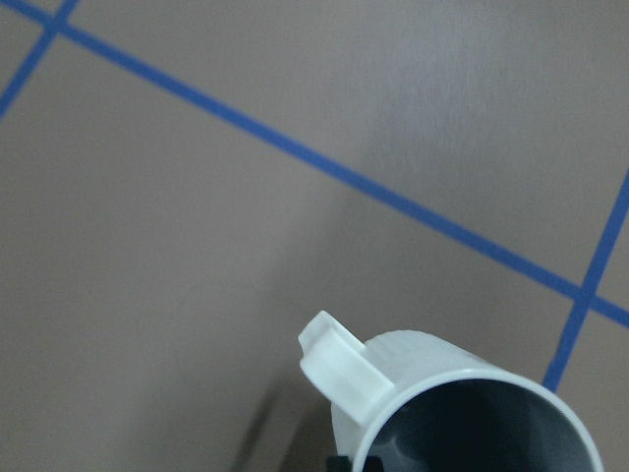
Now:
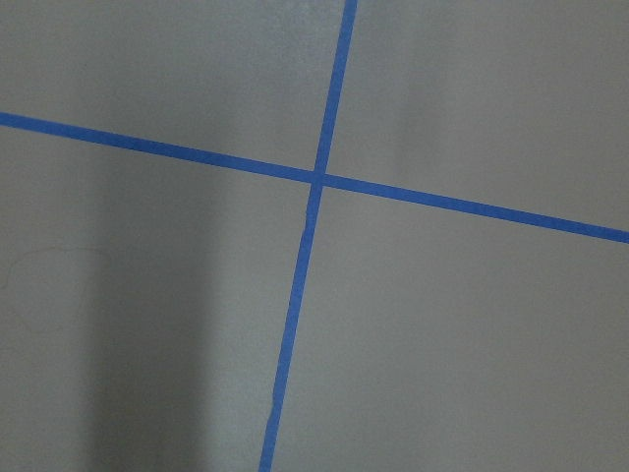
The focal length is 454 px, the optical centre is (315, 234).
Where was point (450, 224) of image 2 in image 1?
out of view
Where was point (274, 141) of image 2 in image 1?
[542, 236]
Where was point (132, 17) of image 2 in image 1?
[416, 62]
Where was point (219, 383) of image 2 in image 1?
out of view
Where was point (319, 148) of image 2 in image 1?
[594, 261]
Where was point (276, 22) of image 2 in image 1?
[573, 108]
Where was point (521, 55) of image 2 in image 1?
out of view
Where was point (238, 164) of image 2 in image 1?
[493, 251]
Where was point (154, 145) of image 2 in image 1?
[402, 201]
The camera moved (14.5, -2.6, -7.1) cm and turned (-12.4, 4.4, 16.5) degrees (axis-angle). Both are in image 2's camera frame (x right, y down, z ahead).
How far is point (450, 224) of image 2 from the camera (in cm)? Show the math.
Match in image 1: out of view, so can't triangulate
Depth ≈ 38.5 cm
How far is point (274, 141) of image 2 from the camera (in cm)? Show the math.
Match in image 1: (542, 236)
Lens distortion: small
Corrected for the turn = (542, 236) rotated by (12.4, -4.4, -16.5) degrees = (485, 79)
Parallax in x = 485 − 274 = 211 px
Pixels from centre = 485 − 315 = 170 px
Depth = (focal length × move right − pixels from centre × move ahead) / parallax = (454 × 14.5 − 170 × (-7.1)) / 211 = (6583 − (-1207)) / 211 = 7790 / 211 = 36.9 cm
